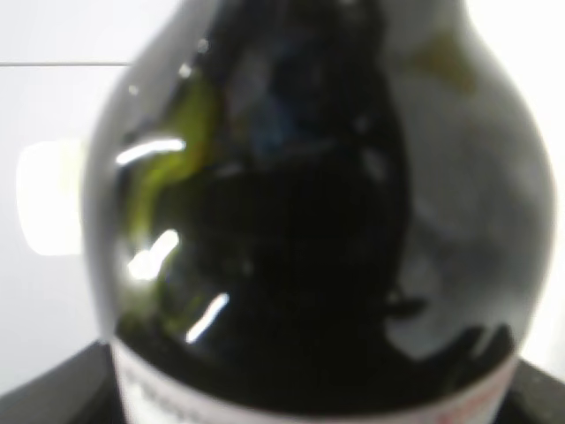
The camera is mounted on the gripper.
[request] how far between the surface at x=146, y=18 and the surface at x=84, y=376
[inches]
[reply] 15.2in.
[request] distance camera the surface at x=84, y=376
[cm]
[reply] 7.3cm.
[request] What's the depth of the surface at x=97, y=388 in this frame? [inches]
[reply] 2.7in.
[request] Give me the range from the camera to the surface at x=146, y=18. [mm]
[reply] 395mm.
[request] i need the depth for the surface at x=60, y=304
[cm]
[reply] 31.6cm.
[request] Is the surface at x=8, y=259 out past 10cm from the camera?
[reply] Yes.
